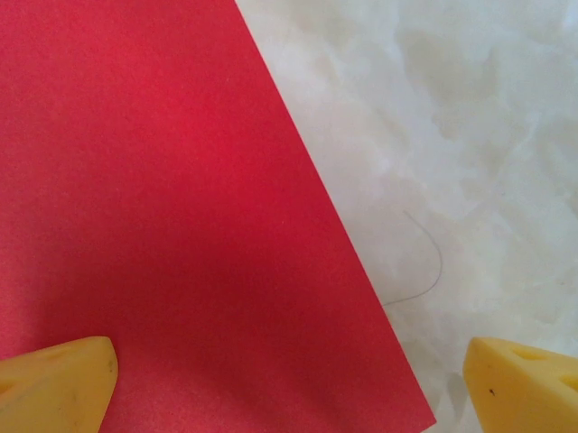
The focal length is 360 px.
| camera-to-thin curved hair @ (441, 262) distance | 11.0cm |
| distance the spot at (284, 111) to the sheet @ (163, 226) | 4.6cm |
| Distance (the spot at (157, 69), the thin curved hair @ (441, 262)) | 9.9cm |
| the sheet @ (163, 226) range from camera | 9.5cm |
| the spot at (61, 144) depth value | 9.0cm |
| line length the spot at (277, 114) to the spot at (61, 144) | 5.6cm |
